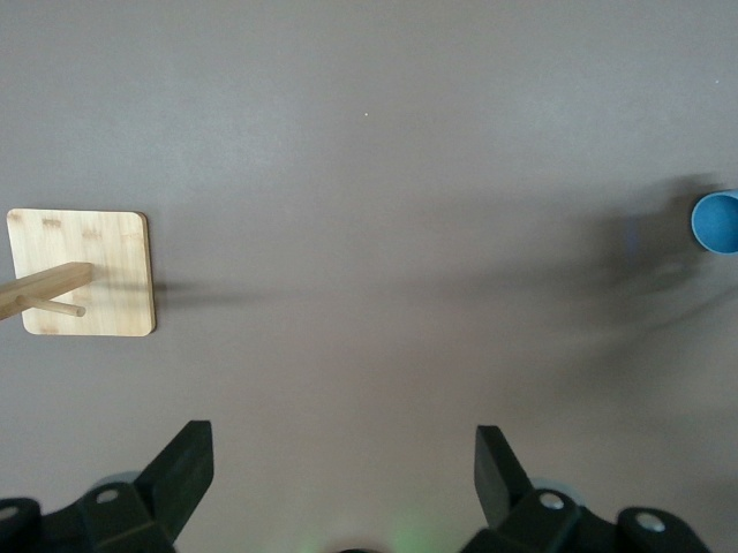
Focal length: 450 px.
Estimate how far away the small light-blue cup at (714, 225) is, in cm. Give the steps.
Actual size: about 7.6 cm
Endpoints: (714, 192), (714, 252)
Size in pixels = 252 - 192 = 60 px
Depth = focal length * actual size / size in pixels = 450 * 7.6 / 60 = 57.0 cm
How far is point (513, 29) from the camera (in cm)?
52.0
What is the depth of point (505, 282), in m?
0.592
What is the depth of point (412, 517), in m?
0.672
